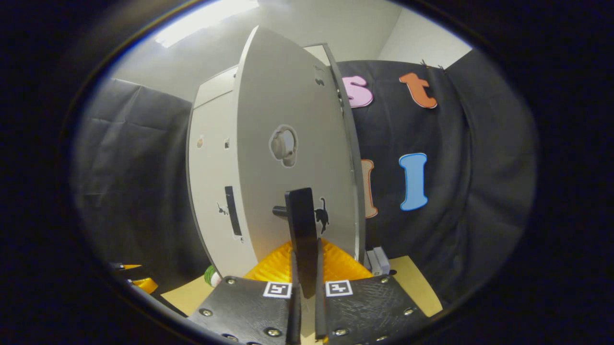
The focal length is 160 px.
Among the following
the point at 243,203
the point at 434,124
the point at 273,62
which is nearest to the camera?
the point at 243,203

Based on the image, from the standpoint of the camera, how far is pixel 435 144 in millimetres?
465

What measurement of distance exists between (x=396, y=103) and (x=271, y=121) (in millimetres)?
598

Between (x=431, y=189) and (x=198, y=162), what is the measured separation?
2.385 feet

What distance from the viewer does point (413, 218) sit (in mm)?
498

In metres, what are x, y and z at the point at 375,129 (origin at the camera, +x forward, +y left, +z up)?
(0.513, -0.253, 0.199)

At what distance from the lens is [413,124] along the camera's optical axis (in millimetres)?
480

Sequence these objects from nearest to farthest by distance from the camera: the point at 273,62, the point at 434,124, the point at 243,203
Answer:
the point at 243,203 → the point at 273,62 → the point at 434,124

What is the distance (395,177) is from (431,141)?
0.255m

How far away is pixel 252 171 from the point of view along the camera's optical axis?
0.124 meters

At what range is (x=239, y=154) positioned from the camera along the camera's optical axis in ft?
0.382

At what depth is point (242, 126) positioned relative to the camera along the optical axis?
4.70 inches

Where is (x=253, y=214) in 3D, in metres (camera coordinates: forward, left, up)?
(0.121, 0.047, -0.037)

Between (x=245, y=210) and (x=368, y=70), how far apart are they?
2.558ft

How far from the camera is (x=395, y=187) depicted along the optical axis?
509mm

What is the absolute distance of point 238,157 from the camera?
115 millimetres

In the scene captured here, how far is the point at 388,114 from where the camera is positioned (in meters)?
0.499

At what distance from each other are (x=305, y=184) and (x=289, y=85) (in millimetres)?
143

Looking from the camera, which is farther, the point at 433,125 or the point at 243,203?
the point at 433,125

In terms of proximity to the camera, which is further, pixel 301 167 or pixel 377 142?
pixel 377 142

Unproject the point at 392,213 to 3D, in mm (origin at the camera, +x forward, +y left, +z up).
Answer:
(513, -324, -165)

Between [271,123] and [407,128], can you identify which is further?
[407,128]

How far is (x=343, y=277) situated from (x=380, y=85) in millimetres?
730
